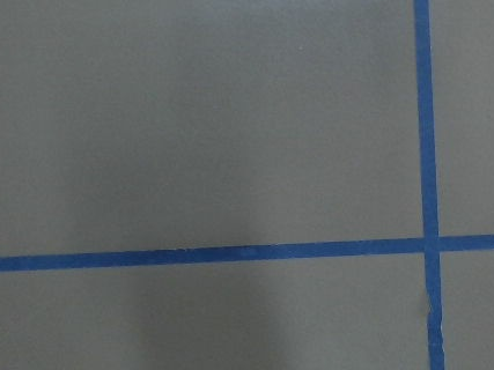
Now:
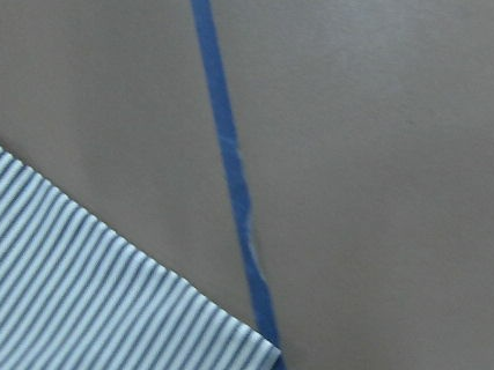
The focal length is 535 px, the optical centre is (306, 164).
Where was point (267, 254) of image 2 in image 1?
out of view
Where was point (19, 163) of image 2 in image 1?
out of view
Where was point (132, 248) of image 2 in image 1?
out of view
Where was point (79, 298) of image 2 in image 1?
out of view
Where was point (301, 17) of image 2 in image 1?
out of view
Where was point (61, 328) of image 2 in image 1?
out of view
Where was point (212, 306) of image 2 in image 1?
out of view
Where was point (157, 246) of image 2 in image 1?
out of view
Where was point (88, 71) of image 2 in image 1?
out of view
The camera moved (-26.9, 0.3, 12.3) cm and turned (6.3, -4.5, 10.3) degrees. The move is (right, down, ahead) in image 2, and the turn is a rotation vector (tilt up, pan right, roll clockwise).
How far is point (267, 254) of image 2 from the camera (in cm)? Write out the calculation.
Match in image 1: out of view, so can't triangulate
Depth: about 26.0 cm
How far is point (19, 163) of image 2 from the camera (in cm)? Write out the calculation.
Match in image 1: out of view, so can't triangulate
Depth: about 27.9 cm
